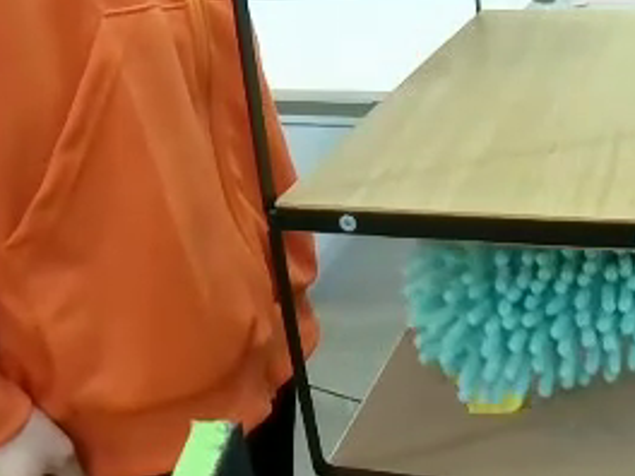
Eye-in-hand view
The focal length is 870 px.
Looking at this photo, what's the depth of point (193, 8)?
Point (193, 8) sits about 60.4 cm away.
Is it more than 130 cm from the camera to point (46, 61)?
No.
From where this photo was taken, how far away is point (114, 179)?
Approximately 56.4 cm.
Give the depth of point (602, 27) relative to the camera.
Point (602, 27) sits about 59.6 cm away.
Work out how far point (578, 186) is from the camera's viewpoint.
It's 35.8 cm away.
